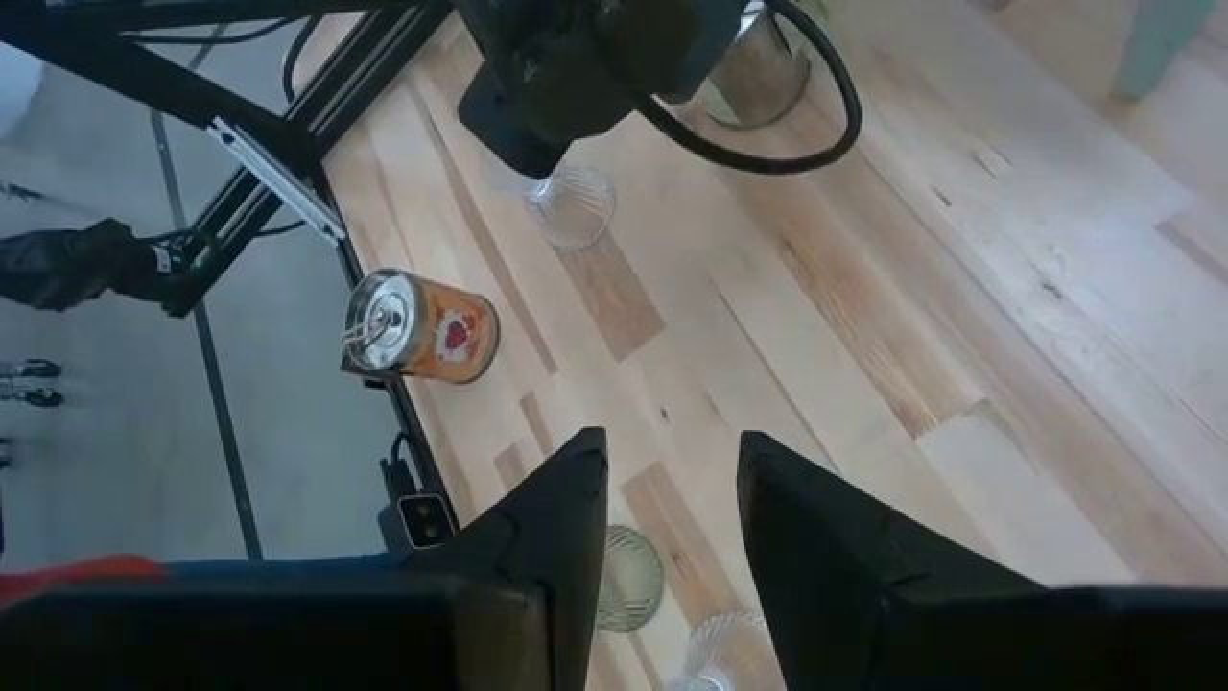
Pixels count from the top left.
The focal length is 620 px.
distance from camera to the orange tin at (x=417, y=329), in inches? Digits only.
17.4

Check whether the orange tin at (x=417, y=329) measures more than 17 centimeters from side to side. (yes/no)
no

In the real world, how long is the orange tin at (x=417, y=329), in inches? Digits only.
4.5

